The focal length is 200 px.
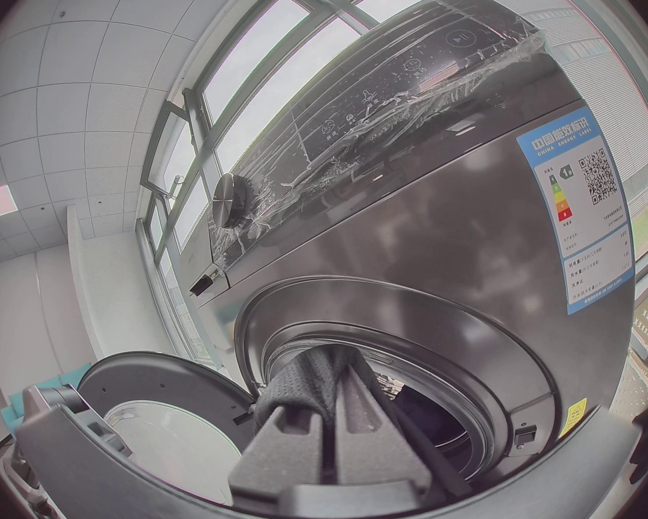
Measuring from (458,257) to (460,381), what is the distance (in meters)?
0.105

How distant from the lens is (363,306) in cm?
15.0

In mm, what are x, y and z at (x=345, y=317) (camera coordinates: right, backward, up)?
(19, -165, -51)

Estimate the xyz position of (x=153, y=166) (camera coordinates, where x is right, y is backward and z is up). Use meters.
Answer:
(-2.188, -1.846, 1.176)

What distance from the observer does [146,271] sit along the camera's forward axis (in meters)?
2.752

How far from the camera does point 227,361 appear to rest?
1.138 ft

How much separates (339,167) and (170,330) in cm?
387.7

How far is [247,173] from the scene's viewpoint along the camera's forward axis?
175mm

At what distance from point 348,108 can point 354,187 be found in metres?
0.053

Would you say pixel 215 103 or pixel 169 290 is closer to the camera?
pixel 215 103

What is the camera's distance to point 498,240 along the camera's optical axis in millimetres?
85

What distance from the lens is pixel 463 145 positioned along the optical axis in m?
0.081

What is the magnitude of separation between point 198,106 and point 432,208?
2341mm

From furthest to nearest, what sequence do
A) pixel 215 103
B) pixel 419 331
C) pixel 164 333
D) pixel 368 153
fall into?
pixel 164 333, pixel 215 103, pixel 419 331, pixel 368 153

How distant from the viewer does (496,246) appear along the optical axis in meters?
0.086

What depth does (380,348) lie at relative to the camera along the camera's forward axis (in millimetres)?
152

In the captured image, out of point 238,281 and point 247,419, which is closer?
point 238,281
